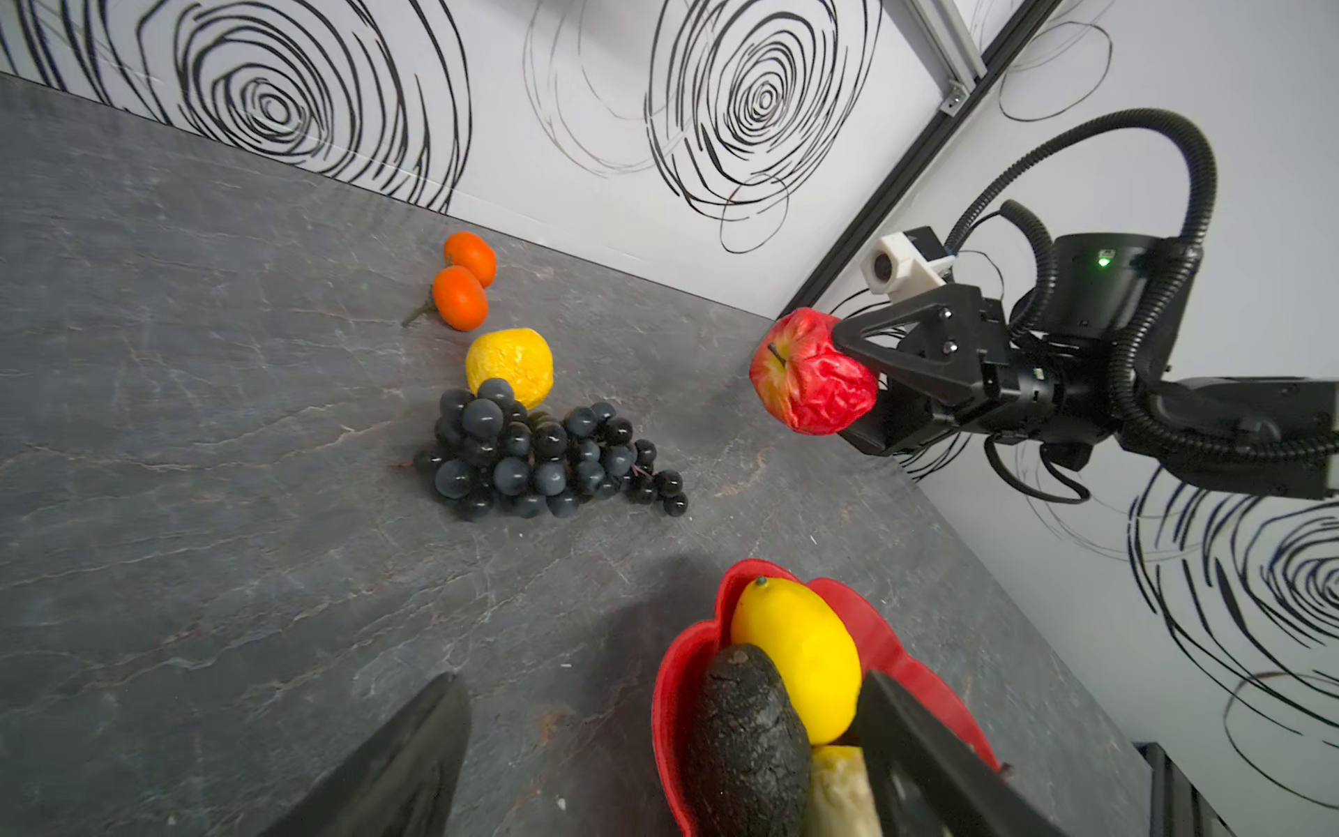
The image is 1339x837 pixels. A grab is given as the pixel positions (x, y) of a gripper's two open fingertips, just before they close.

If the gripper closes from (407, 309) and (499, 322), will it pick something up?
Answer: Yes

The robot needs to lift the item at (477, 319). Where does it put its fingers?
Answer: [[412, 296], [495, 331]]

